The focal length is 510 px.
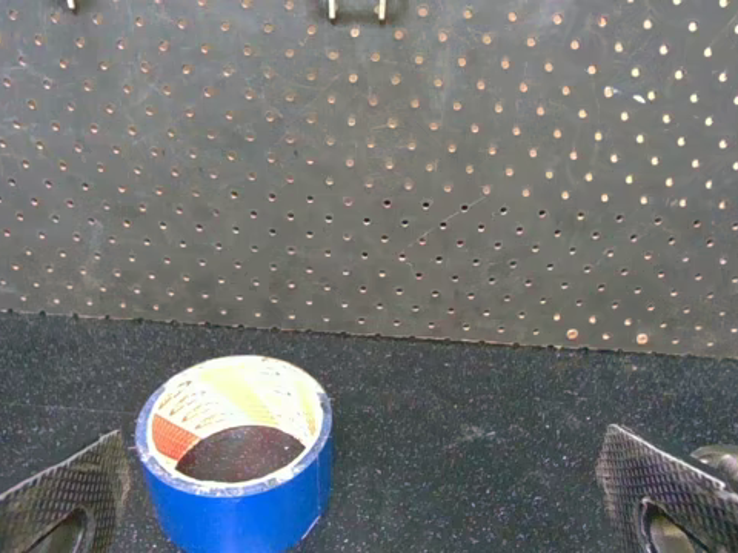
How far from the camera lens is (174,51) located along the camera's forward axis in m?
0.30

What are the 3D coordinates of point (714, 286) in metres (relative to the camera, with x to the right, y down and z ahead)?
(0.242, 0.007, 0.352)

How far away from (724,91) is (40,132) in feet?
1.41

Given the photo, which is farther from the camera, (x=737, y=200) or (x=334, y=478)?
(x=737, y=200)

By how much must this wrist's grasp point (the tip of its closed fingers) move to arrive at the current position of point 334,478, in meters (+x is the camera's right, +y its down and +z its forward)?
(-0.018, 0.078, 0.172)

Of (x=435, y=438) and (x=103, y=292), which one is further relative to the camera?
(x=103, y=292)

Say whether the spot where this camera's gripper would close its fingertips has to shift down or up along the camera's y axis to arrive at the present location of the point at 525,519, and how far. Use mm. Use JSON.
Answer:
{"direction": "down", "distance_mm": 92}

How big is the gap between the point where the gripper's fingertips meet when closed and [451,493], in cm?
19.1

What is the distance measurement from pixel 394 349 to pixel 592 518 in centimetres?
16.4

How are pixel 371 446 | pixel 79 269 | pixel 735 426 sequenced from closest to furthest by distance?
pixel 371 446
pixel 735 426
pixel 79 269

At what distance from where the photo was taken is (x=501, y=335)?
0.38 metres

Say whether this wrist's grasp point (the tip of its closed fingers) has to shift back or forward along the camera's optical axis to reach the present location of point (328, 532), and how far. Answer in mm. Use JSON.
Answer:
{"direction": "forward", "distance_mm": 144}

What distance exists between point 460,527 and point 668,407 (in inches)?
6.90

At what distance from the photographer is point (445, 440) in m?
0.30

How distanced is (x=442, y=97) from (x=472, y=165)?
4.7cm

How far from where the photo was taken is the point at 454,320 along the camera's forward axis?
14.60 inches

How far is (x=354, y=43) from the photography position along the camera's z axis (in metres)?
0.30

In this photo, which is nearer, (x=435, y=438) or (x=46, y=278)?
(x=435, y=438)

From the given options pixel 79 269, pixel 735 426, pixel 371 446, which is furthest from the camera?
pixel 79 269

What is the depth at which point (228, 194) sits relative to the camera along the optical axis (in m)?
0.34

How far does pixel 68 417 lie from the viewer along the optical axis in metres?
0.30

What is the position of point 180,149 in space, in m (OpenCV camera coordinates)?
(-0.124, -0.083, 0.329)

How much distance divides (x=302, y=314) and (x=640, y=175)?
0.25 m

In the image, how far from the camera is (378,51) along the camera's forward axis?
0.984 feet

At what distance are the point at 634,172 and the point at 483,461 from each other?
205mm

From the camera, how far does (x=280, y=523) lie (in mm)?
223

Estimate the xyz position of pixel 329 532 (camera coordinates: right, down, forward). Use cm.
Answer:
(-1.9, 12.5, 24.3)
